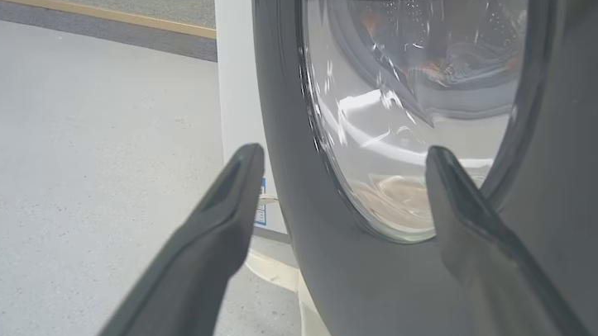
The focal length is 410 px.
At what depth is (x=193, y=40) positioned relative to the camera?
133.4cm

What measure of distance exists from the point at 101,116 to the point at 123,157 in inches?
7.80

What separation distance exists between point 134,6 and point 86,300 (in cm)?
105.0

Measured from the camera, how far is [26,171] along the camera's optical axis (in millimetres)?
903

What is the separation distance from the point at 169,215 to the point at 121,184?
0.142 metres

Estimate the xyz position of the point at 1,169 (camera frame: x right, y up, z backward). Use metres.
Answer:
(-0.599, 0.000, -0.906)

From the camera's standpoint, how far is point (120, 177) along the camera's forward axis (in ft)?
2.932

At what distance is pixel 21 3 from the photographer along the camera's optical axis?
1.424m

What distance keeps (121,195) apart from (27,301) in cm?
23.6

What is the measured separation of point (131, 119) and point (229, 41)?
638 millimetres

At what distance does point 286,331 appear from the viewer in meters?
0.620

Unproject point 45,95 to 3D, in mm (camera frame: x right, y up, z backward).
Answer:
(-667, 196, -1149)

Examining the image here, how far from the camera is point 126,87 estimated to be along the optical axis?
1.192 metres

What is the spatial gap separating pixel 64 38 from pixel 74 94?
1.435 feet

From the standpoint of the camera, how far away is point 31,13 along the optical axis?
1453mm

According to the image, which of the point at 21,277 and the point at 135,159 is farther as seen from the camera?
the point at 135,159

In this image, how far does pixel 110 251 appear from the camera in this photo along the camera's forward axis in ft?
2.437

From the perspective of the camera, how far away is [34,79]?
3.988ft

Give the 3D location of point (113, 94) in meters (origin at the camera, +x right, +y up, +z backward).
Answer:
(-0.497, 0.202, -1.160)
